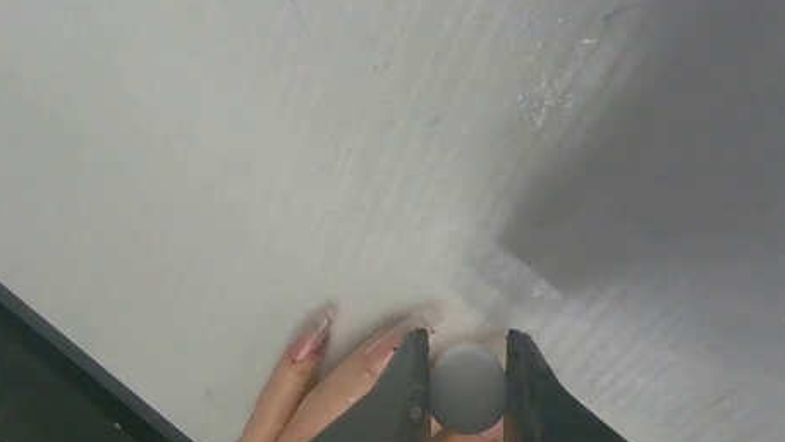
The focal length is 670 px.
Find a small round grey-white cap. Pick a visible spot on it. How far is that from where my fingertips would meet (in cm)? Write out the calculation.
Where the fingertips would meet: at (471, 345), depth ≈ 14.9 cm
Small round grey-white cap: at (466, 377), depth ≈ 12.5 cm
Forward = object depth - fingertip depth = 12.5 - 14.9 = -2.4 cm
Right of the fingertips ≈ -0.1 cm
Down from the fingertips ≈ 0.3 cm
Total distance = √(forward² + right² + down²) = √((-2.4)² + (-0.1)² + 0.3²) = 2.4 cm
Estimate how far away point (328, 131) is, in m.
0.161
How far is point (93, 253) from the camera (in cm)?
24.2
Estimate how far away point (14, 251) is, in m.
0.270
